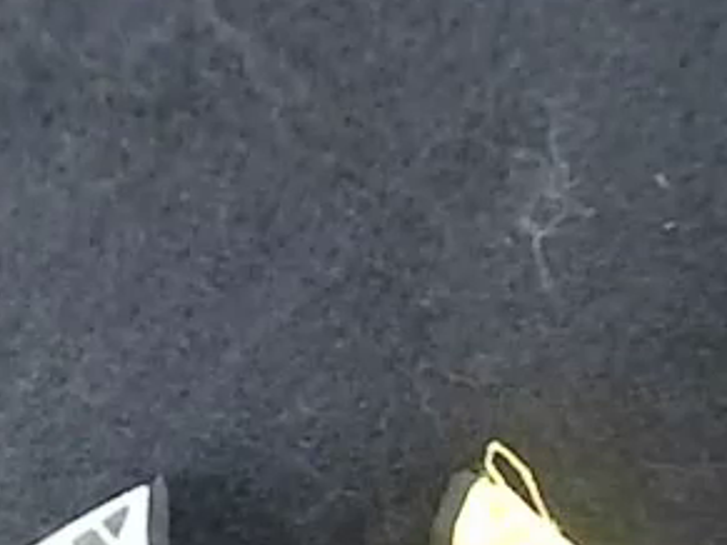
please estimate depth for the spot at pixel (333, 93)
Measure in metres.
Its depth is about 0.108 metres.
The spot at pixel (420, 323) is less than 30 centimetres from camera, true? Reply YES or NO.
YES
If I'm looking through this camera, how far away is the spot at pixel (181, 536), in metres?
Its depth is about 0.117 metres.
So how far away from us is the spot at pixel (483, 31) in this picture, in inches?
It's about 4.2 inches away.
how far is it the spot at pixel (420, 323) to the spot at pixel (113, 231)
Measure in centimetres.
Somewhere around 3.1 centimetres.
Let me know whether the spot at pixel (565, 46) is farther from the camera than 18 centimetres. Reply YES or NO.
NO
